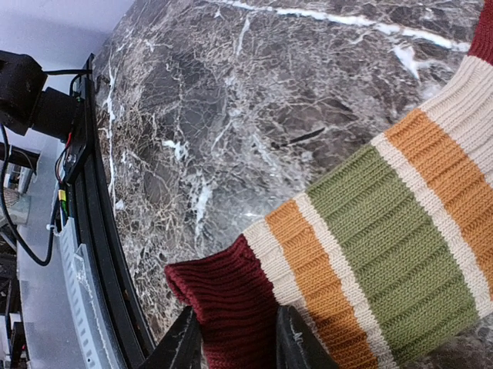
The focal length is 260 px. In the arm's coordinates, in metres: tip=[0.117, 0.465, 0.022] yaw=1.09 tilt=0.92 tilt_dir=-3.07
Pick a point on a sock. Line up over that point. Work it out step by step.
Sock: pixel (379, 253)
Spot straight below the gripper: (240, 318)
Gap right in the image ≈ 0.052 m
Gap up in the image ≈ 0.022 m
Image right, in the arm's axes = (cos(yaw), sin(yaw)) = (cos(1.09), sin(1.09)) = (0.462, 0.887)
Image up, in the arm's axes = (-sin(yaw), cos(yaw)) = (-0.887, 0.462)
Move = gap right × image right + gap up × image up = 0.052 × (0.462, 0.887) + 0.022 × (-0.887, 0.462) = (0.005, 0.056) m
Target = tip + move = (0.117, 0.465) + (0.005, 0.056) = (0.122, 0.521) m
Distance to move = √(0.005² + 0.056²) = 0.056 m
Lined up to begin with (within 0.02 m)? 0.056 ≥ 0.02, so no
